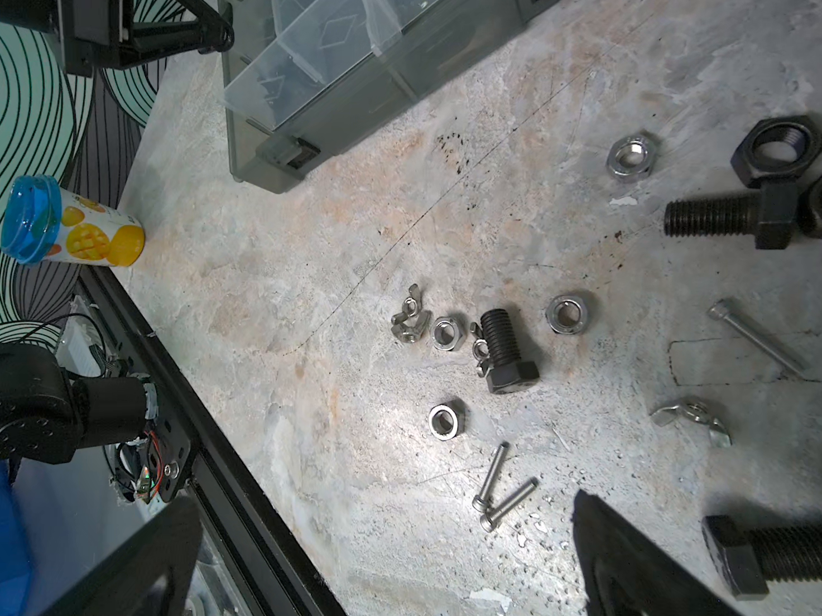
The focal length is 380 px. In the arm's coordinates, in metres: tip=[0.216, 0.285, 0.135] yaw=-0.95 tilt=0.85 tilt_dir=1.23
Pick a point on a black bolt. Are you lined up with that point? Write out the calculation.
Black bolt: at (507, 346)
Where the gripper would land, going straight down: (512, 450)
Gap right in the image ≈ 0.005 m
Gap up in the image ≈ 0.050 m
Image right, in the arm's axes = (cos(yaw), sin(yaw)) = (cos(-0.95), sin(-0.95)) = (0.582, -0.813)
Image up, in the arm's axes = (-sin(yaw), cos(yaw)) = (0.813, 0.582)
Move = gap right * image right + gap up * image up = 0.005 * (0.582, -0.813) + 0.050 * (0.813, 0.582) = (0.044, 0.025) m
New position = tip + move = (0.216, 0.285) + (0.044, 0.025) = (0.260, 0.310) m
Distance to move = sqrt(0.044^2 + 0.025^2) = 0.051 m
Lined up (within 0.02 m)? 0.051 >= 0.02, so no
